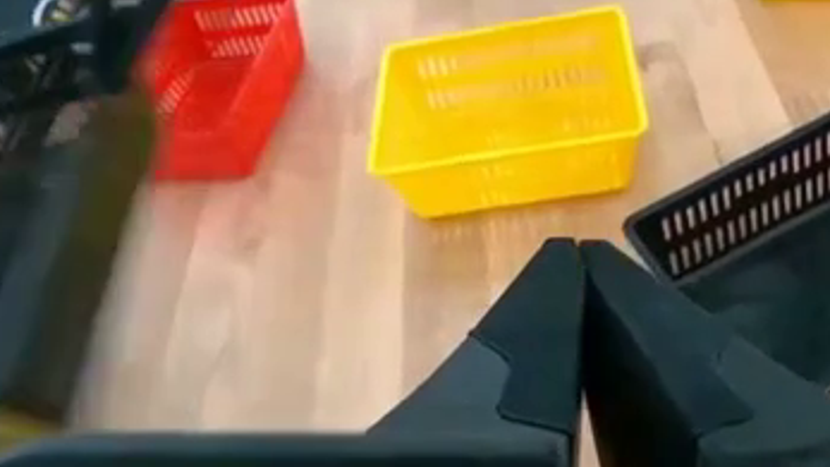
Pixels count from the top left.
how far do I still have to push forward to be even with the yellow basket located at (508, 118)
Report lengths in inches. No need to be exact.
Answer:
15 inches ahead.
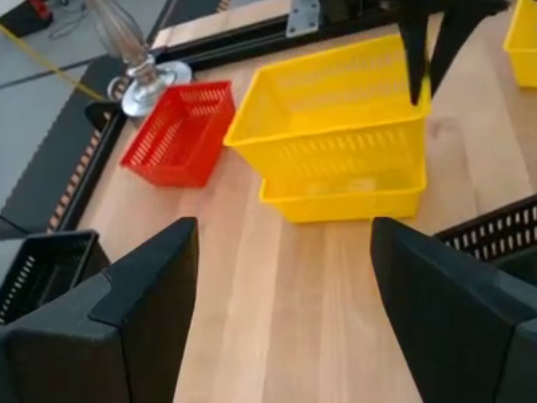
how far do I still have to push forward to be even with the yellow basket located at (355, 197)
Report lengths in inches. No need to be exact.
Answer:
10 inches ahead.
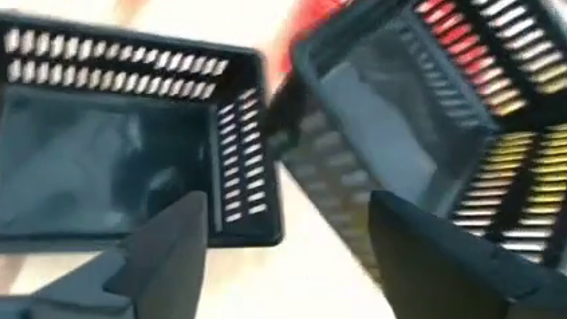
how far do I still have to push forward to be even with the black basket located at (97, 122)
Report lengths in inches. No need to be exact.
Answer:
6 inches ahead.
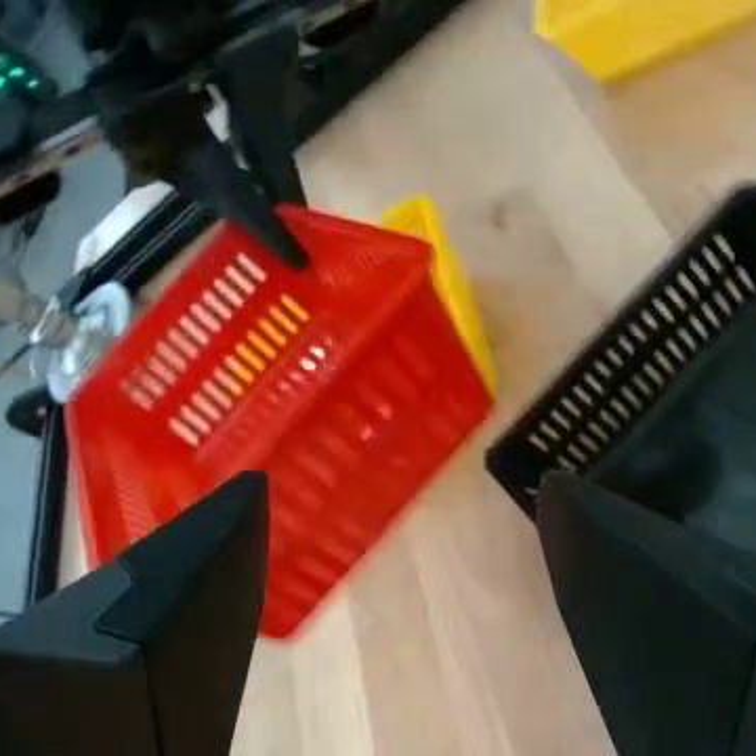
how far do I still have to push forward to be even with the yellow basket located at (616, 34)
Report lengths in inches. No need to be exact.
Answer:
12 inches ahead.
